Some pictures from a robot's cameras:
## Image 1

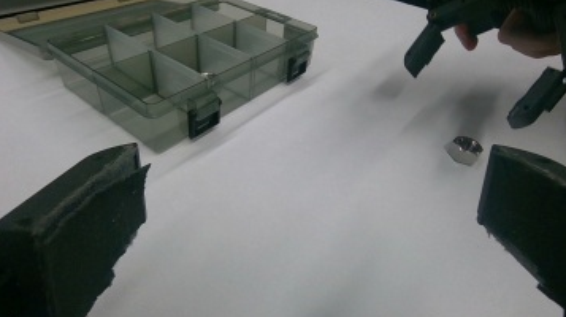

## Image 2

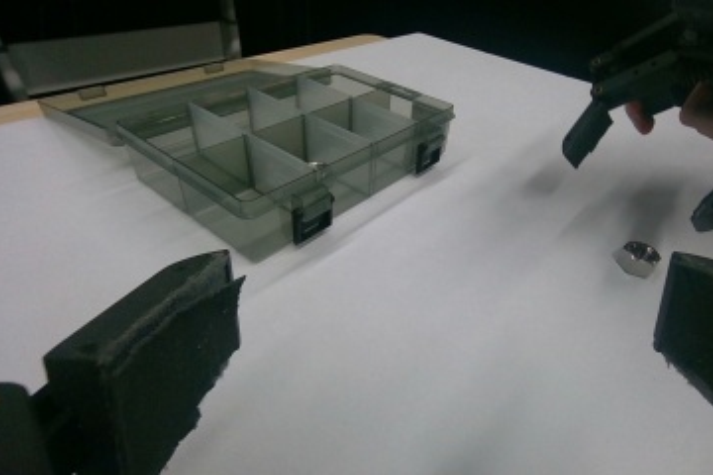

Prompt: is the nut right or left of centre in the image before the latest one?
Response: right

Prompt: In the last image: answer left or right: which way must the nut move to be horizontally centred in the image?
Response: left

